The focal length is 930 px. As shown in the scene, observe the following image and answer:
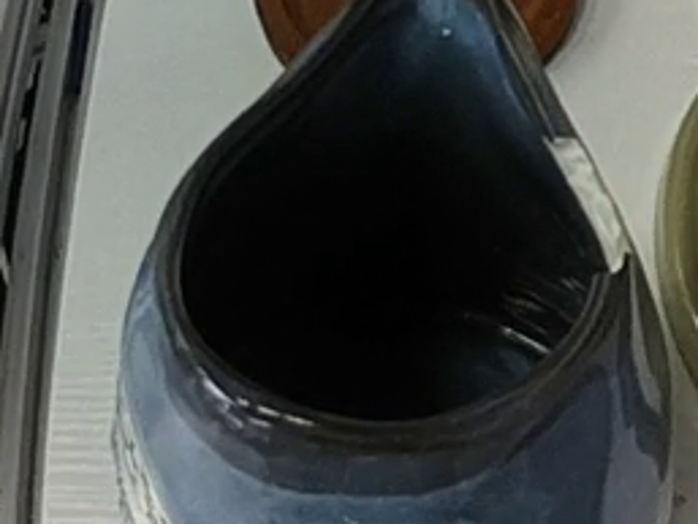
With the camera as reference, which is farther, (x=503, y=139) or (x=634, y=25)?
(x=634, y=25)

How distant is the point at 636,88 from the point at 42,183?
194 millimetres

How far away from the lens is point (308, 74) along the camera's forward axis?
11.6 centimetres

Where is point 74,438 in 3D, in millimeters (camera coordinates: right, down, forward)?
(-79, 52, 260)

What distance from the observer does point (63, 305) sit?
278 mm

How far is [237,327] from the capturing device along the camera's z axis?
124 millimetres

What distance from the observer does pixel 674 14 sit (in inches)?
11.27

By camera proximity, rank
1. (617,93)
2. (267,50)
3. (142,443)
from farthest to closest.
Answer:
(267,50)
(617,93)
(142,443)

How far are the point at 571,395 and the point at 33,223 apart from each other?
0.236 m

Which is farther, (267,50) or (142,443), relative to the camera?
(267,50)

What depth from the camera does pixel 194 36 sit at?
311 millimetres

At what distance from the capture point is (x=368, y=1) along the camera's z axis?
0.384 ft

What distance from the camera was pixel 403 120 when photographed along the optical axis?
12.8 cm

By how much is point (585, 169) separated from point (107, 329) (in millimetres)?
197

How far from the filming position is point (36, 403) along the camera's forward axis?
26.7 centimetres

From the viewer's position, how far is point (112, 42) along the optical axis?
1.036 ft

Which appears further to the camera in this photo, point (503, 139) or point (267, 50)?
point (267, 50)

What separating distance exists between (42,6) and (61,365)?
14.0cm

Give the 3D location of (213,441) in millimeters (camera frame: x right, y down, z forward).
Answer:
(-13, 18, 91)

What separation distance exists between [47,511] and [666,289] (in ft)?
0.599

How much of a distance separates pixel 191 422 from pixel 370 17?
0.057 meters

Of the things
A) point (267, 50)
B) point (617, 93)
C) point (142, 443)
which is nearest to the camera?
point (142, 443)

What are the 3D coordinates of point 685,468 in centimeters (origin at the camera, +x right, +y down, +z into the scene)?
(8.7, 5.5, 23.0)
